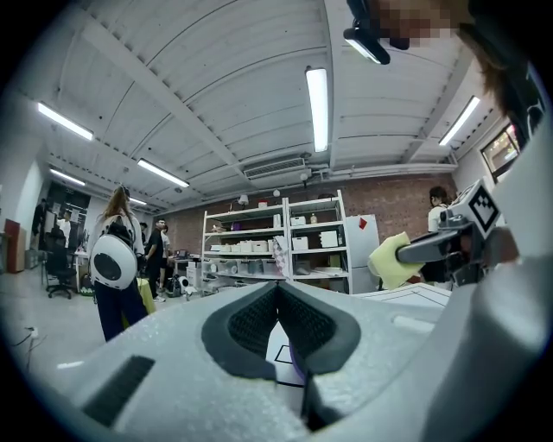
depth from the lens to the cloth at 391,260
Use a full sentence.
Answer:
Measured from the camera, the cloth at 391,260 is 165 millimetres away.
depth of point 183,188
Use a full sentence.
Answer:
Measured from the camera, point 183,188 is 3472 millimetres away.
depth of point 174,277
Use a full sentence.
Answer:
Measured from the camera, point 174,277 is 2428 millimetres away.
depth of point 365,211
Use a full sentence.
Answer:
Measured from the camera, point 365,211 is 2602 millimetres away.
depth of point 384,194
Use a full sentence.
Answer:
Measured from the camera, point 384,194 is 2524 millimetres away.
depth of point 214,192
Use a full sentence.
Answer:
Measured from the camera, point 214,192 is 3920 millimetres away.
